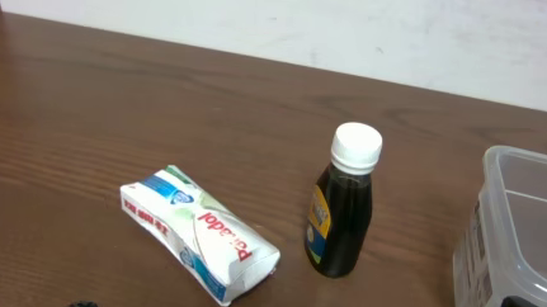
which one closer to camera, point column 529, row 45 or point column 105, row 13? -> point column 529, row 45
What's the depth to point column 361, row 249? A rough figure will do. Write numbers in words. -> twenty-nine centimetres
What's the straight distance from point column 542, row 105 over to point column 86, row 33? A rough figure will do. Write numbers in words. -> sixty-six centimetres
